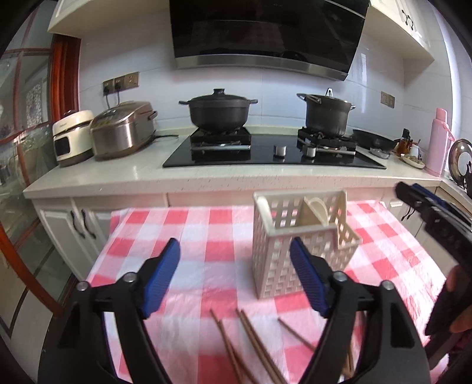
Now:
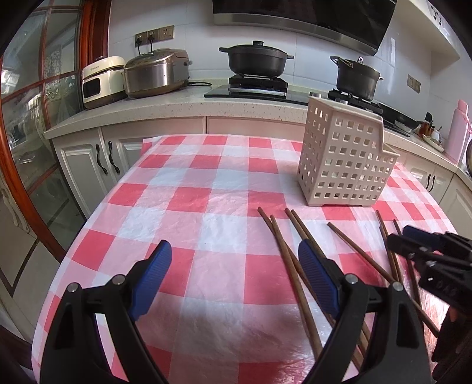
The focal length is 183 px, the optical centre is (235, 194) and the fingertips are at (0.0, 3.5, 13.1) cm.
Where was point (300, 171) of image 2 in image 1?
[253, 264]
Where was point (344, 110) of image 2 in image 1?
[282, 234]
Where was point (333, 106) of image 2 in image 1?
[270, 232]
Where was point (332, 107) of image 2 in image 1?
[268, 233]
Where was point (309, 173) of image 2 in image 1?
[258, 273]
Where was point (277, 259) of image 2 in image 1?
[225, 360]
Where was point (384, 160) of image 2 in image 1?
[341, 252]
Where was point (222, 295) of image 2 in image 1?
out of view
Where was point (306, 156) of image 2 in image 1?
[255, 255]
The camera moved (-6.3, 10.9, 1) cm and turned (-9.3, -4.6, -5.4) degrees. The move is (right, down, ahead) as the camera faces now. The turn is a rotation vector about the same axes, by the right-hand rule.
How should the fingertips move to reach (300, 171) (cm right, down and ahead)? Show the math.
Match in image 1: (253, 264)
Lens distortion: too large to triangulate
Depth by eye: about 28.7 cm
Right of the camera: about 10.8 cm
Down from the camera: about -3.7 cm
Offset = (right, down, depth) - fingertips = (10.8, -3.7, 28.7) - (0.0, 3.5, 13.1) = (10.8, -7.2, 15.6) cm
Between the fingers? no
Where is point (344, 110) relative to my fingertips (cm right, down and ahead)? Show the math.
Match in image 1: (282, 234)
Lens distortion: too large to triangulate
Depth by eye: about 16.2 cm
Right of the camera: about 12.2 cm
Down from the camera: about -9.4 cm
Offset = (right, down, depth) - fingertips = (12.2, -9.4, 16.2) - (0.0, 3.5, 13.1) = (12.2, -12.9, 3.1) cm
Between the fingers? no
